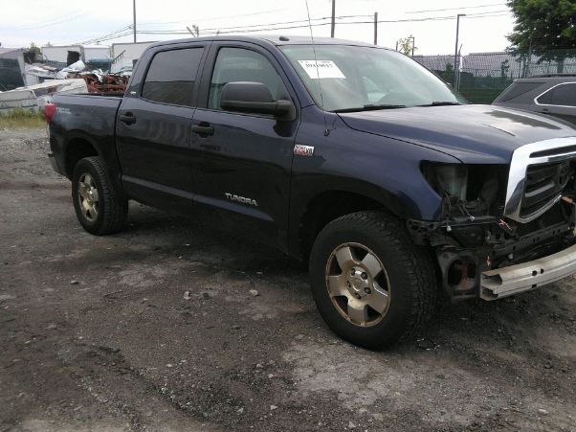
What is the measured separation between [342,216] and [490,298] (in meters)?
0.97

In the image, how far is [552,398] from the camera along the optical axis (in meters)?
2.85

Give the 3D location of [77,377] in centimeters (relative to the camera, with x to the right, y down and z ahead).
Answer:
(-112, 87, 317)

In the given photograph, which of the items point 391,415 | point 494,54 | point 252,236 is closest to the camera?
point 391,415

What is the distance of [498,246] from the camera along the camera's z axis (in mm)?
2997

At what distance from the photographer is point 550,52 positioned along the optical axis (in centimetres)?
1579

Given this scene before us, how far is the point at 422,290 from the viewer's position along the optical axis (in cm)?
303

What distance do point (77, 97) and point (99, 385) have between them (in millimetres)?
3809

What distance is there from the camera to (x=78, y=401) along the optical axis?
9.63ft

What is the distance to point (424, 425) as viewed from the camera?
105 inches

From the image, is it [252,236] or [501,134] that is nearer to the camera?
[501,134]

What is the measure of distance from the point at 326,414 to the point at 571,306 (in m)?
2.23

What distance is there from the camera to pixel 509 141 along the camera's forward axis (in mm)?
3034

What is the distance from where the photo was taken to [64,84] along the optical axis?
802 inches

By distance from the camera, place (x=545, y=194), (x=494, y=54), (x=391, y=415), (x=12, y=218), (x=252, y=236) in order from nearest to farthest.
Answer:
(x=391, y=415) → (x=545, y=194) → (x=252, y=236) → (x=12, y=218) → (x=494, y=54)

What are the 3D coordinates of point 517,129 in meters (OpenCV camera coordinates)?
(1.37, -0.51, 3.28)

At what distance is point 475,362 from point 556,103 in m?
7.09

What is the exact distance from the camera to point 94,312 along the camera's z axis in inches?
159

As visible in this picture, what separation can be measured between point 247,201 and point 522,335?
204 cm

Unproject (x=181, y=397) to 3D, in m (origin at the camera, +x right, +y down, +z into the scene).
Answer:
(-0.54, 0.92, 2.97)

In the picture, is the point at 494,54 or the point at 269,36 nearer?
the point at 269,36

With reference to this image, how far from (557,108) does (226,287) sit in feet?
22.6

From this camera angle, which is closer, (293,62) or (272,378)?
(272,378)
